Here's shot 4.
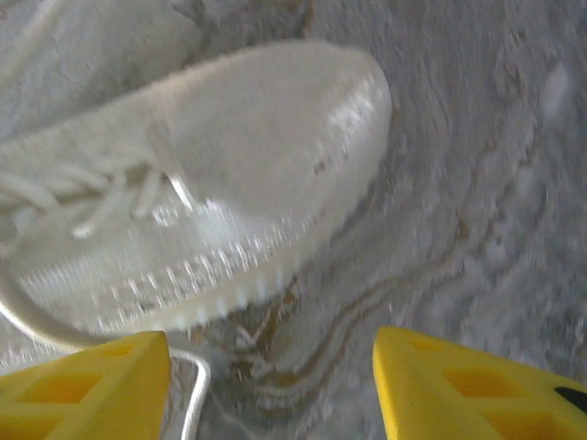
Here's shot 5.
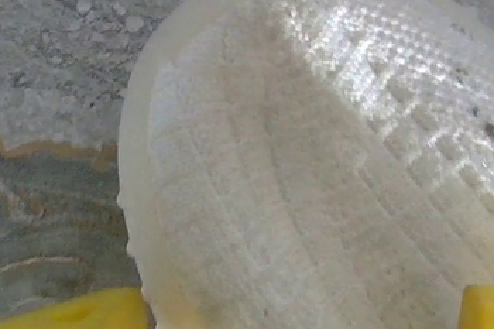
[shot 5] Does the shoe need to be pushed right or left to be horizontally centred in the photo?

Left.

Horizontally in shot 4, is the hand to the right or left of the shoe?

Right.

